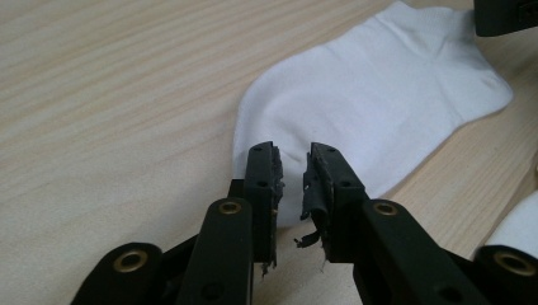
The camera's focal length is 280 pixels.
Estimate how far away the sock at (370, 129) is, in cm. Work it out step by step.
True size: about 8.5 cm
Opposite edges: (326, 44), (398, 182)
Size in the image = sqrt((398 - 326)^2 + (182 - 44)^2) = 156 px
Distance from the camera = focal length * true size / size in the image = 280 * 8.5 / 156 = 15.3 cm
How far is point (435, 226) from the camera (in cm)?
12.5
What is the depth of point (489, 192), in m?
0.14
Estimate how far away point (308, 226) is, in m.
0.10
